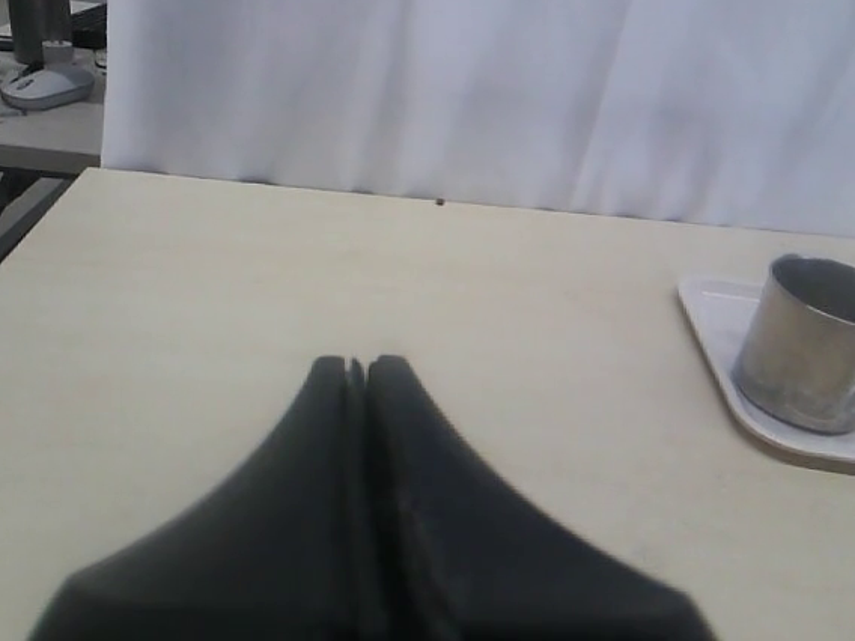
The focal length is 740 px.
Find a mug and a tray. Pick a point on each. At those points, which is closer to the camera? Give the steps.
Mug: at (797, 358), depth ≈ 43.9 cm
Tray: at (720, 306), depth ≈ 56.8 cm
Comparison: 43.9 < 56.8
Closer to the camera: mug
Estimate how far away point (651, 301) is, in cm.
56.5
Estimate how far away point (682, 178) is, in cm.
67.6
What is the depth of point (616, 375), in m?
0.48
